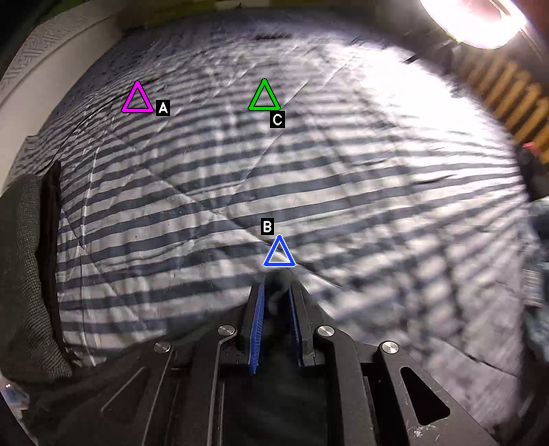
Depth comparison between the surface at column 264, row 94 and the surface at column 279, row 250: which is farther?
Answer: The surface at column 264, row 94
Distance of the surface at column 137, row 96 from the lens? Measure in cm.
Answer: 24 centimeters
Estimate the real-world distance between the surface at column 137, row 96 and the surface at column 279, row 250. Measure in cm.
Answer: 34 centimeters
